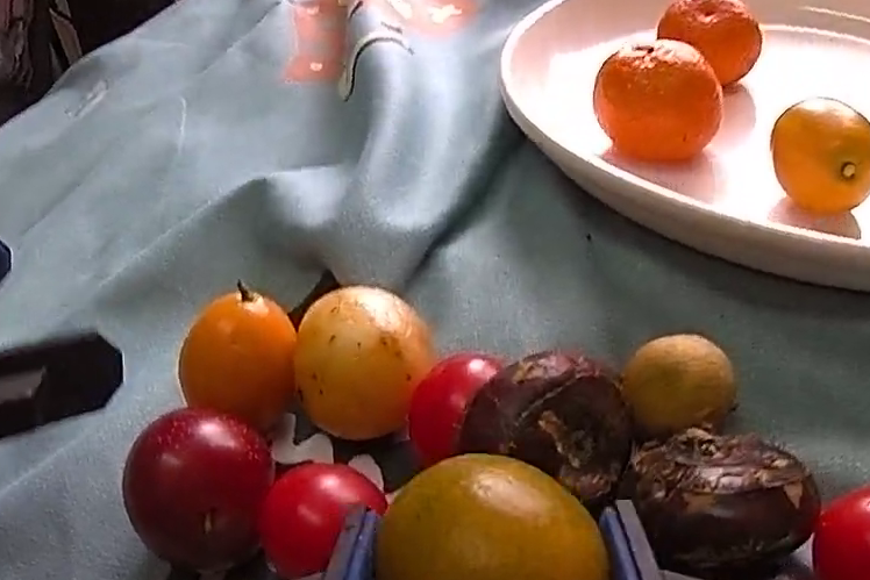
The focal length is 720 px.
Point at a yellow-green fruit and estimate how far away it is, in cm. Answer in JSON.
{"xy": [677, 384], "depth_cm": 15.3}
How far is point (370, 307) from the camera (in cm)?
17.3
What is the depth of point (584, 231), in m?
0.21
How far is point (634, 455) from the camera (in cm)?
14.9
